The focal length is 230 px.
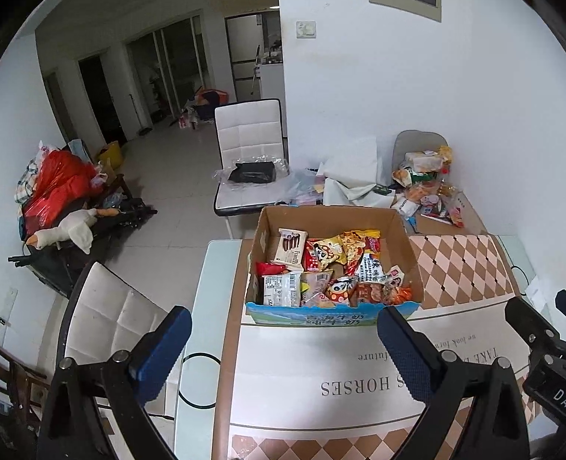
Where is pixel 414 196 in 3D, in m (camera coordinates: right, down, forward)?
(0.673, -0.180, 1.028)

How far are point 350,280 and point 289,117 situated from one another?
0.937 m

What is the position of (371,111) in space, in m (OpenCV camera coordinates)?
(0.455, -0.616, 1.005)

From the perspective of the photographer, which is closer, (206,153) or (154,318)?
(154,318)

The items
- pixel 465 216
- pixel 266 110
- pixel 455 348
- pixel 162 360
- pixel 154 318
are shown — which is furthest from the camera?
pixel 266 110

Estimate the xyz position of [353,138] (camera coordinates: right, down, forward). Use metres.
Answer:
(0.380, -0.501, 1.129)

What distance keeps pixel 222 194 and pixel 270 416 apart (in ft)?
3.652

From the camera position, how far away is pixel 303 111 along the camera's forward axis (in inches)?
41.43

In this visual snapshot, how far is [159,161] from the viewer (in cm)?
250.1

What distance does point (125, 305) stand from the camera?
530mm

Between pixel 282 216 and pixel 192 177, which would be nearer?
pixel 282 216

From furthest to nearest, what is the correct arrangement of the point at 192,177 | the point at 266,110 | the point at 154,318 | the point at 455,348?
the point at 192,177, the point at 266,110, the point at 154,318, the point at 455,348

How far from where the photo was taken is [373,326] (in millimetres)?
436

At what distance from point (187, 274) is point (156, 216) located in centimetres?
75.3

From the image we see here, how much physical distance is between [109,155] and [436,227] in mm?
3675

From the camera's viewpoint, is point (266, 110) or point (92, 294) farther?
point (266, 110)

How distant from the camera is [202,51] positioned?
2744 millimetres

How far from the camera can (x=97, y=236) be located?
1.288 m

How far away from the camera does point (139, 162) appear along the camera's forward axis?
257.8 centimetres

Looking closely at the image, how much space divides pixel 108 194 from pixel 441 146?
2357mm

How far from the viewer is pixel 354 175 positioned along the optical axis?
1.110 meters

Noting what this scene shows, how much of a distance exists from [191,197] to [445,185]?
77.31 inches

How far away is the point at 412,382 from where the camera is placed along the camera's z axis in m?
0.070
